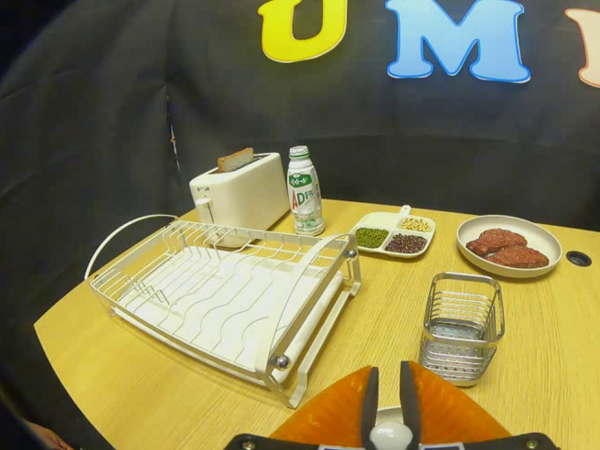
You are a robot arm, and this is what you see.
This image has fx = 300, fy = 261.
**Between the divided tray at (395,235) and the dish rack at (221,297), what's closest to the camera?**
the dish rack

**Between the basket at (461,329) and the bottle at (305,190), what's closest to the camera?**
the basket

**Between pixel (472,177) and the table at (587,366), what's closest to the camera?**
the table at (587,366)

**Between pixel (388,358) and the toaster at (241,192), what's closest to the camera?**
pixel (388,358)

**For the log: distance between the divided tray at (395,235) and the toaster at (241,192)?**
31.5 centimetres

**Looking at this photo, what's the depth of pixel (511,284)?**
36.9 centimetres

